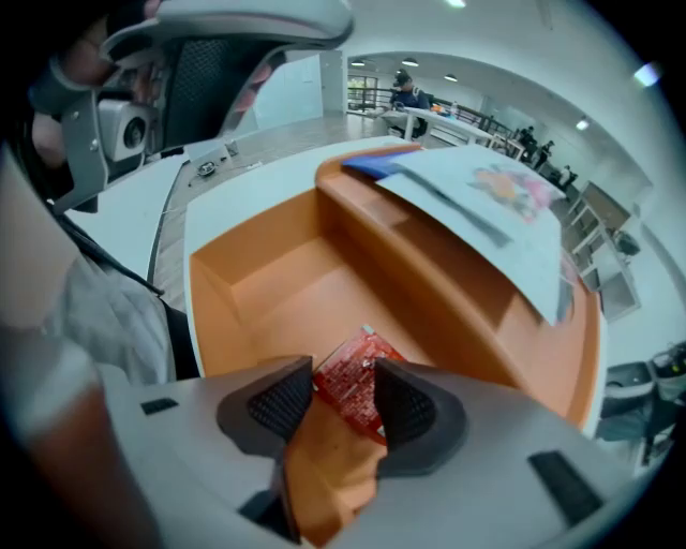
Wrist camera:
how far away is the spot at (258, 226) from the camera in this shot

Approximately 11.4cm.

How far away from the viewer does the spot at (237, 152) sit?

About 241.9cm.

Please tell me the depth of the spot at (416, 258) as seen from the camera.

About 7.8cm.

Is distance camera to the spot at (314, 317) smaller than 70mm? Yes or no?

no

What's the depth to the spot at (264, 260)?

Roughly 14.1cm.

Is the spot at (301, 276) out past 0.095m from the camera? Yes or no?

yes

